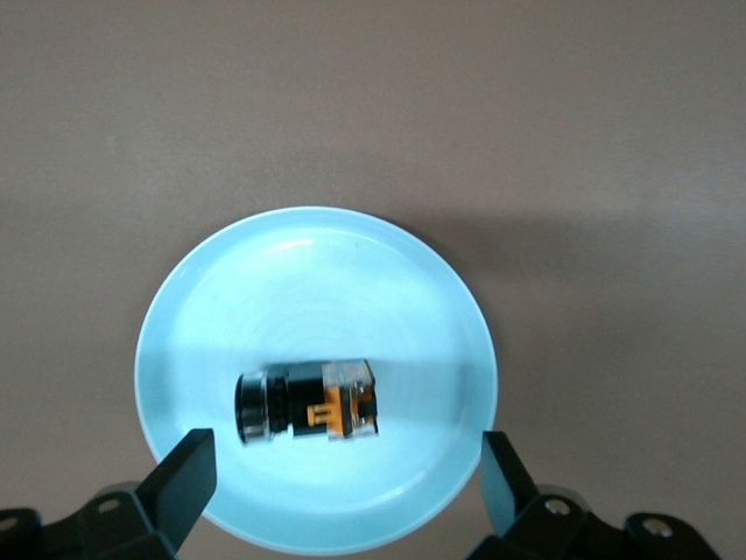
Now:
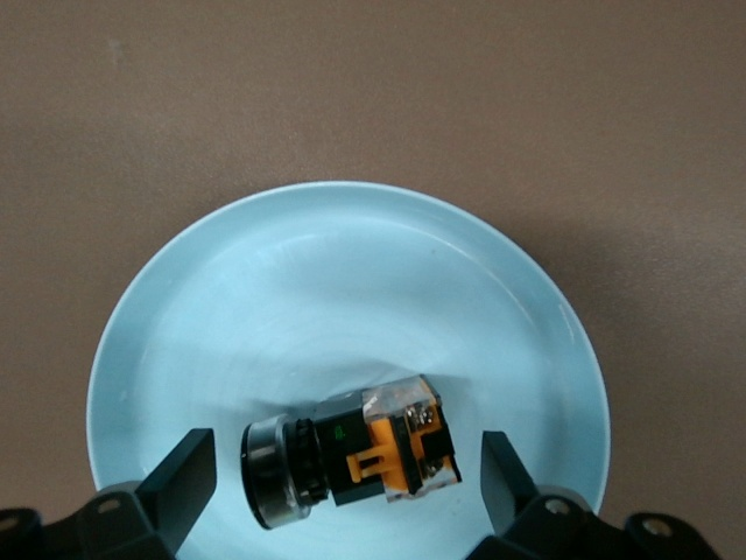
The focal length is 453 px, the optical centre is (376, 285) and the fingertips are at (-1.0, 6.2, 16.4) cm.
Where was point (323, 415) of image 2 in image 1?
[294, 378]
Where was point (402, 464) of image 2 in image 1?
[342, 418]
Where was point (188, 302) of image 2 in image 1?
[192, 310]
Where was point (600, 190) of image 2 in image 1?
[463, 183]
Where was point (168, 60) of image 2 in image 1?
[150, 143]
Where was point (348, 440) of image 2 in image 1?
[309, 396]
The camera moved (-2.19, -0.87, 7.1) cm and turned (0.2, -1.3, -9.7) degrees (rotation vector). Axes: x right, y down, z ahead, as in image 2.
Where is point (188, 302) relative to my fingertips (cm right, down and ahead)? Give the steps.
Same point in image 1: (192, 310)
Lens distortion: small
With the camera's turn undone = (192, 310) rotated by (-0.2, 1.3, 9.7) degrees = (202, 281)
Disparity in y = 281 - 302 = -21 px
Pixels from centre = 281 - 285 = -4 px
Depth = (focal length * move down - pixels from centre * move ahead) / disparity = (453 * (-0.87) - (-4) * 7.1) / (-21) = (-394.11 - (-28.4)) / (-21) = -365.71 / (-21) = 17.4 cm
Right of the camera = (x - centre x) * depth / focal length = (188 - 376) * 17.4 / 453 = -7.2 cm
Down from the camera = (y - centre y) * depth / focal length = (302 - 285) * 17.4 / 453 = 0.7 cm
Offset = (right, down, depth) - fingertips = (-7.2, 0.7, 17.4) - (-1.0, 6.2, 16.4) = (-6.2, -5.5, 1.0) cm
Would the fingertips close on that exact spot? no
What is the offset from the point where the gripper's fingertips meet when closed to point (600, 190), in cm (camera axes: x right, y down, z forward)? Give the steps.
Same point in image 1: (463, 183)
Lens distortion: small
With the camera's turn undone = (463, 183) rotated by (-0.2, 1.3, 9.7) degrees = (490, 201)
Disparity in x = 490 - 600 = -110 px
Pixels from centre = 490 - 376 = 114 px
Depth = (focal length * move right - pixels from centre * move ahead) / disparity = (453 * (-2.19) - 114 * 7.1) / (-110) = (-992.07 - 809.4) / (-110) = -1801.47 / (-110) = 16.4 cm
Right of the camera = (x - centre x) * depth / focal length = (600 - 376) * 16.4 / 453 = 8.1 cm
Down from the camera = (y - centre y) * depth / focal length = (190 - 285) * 16.4 / 453 = -3.4 cm
Offset = (right, down, depth) - fingertips = (8.1, -3.4, 16.4) - (-1.0, 6.2, 16.4) = (9.1, -9.6, 0.0) cm
Would the fingertips close on that exact spot? no
